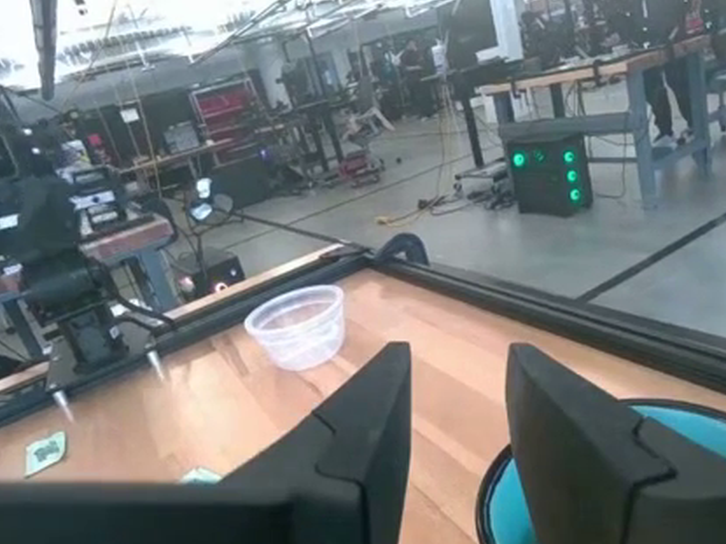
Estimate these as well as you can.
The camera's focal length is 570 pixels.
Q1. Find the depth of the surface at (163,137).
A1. 4.59 metres from the camera.

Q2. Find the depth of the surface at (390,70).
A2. 4.84 metres from the camera.

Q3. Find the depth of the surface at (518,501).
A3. 0.21 metres from the camera.

